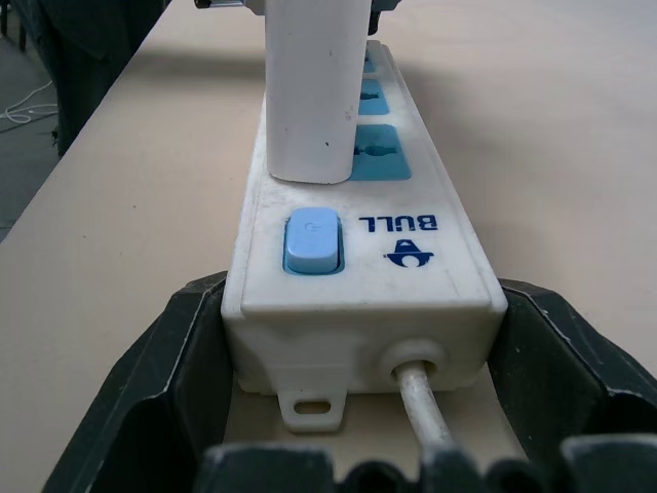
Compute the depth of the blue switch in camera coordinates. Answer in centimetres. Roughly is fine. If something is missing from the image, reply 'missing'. About 9 cm.
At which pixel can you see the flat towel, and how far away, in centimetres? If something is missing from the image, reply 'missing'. missing
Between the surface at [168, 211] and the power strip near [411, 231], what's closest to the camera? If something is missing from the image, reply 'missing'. The power strip near [411, 231].
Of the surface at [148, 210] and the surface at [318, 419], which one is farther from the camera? The surface at [148, 210].
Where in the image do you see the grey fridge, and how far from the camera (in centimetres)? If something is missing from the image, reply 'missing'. missing
